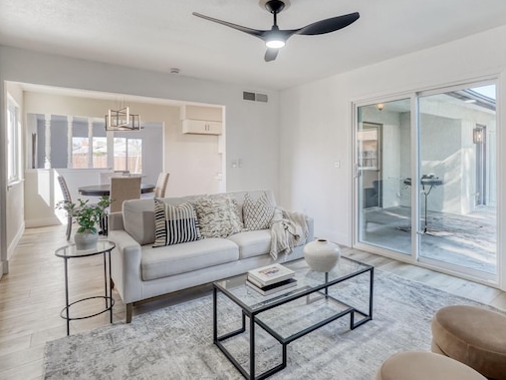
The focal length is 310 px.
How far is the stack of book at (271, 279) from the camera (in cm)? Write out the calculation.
Edge pixels: (248, 285), (294, 272)
Actual span ≈ 33.4 cm
Apparent span = √((294 − 248)² + (285 − 272)²) = 48 px
Distance = focal length × actual span / apparent span = 310 × 33.4 / 48 = 215.7 cm
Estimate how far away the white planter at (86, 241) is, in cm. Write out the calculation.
Edge pixels: (74, 239), (98, 239)
Actual span ≈ 20.0 cm
Apparent span = 98 − 74 = 24 px
Distance = focal length × actual span / apparent span = 310 × 20.0 / 24 = 258.3 cm
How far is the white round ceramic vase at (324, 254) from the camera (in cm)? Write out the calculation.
Edge pixels: (303, 255), (340, 255)
Actual span ≈ 28.1 cm
Apparent span = 340 − 303 = 37 px
Distance = focal length × actual span / apparent span = 310 × 28.1 / 37 = 235.4 cm
